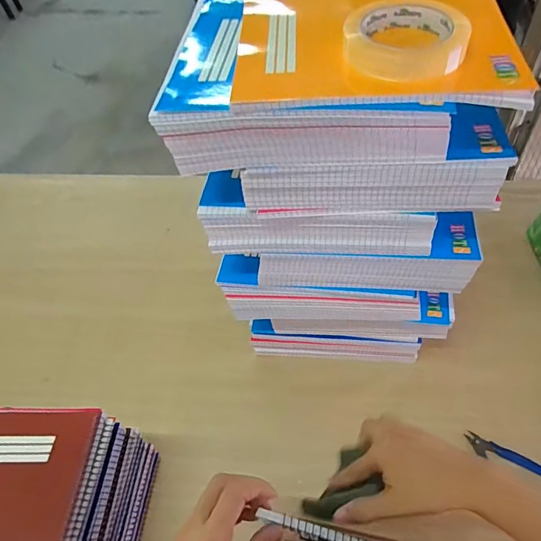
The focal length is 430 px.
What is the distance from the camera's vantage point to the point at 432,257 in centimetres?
46.5

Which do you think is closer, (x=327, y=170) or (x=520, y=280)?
(x=327, y=170)

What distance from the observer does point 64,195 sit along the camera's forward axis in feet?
3.119

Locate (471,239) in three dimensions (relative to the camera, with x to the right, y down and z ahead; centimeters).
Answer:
(23.4, -3.6, 47.9)

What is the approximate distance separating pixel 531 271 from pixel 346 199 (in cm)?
53.5

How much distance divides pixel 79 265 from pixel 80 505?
0.496 m

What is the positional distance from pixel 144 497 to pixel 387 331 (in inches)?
15.57

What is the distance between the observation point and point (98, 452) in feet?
1.492

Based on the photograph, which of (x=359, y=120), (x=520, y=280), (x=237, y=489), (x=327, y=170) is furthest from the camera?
(x=520, y=280)

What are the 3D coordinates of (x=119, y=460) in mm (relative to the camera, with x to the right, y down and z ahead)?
(-171, 218, 492)

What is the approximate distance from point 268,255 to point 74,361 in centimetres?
42.7

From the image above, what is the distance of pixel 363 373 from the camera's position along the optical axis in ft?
2.082

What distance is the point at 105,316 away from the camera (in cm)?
76.2

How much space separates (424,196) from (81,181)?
76.4cm

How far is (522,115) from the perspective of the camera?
203.6 cm

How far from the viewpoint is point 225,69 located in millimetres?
416

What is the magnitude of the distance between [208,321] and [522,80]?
0.546m

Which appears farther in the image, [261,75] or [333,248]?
[333,248]

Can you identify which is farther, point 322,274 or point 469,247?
point 322,274

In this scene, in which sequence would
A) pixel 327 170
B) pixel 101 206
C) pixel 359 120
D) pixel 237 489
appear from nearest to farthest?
pixel 237 489
pixel 359 120
pixel 327 170
pixel 101 206

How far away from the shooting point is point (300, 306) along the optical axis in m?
0.577

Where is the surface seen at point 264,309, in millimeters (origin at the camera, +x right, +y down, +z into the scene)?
(-6, 54, 577)

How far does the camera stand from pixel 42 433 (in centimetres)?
46.5
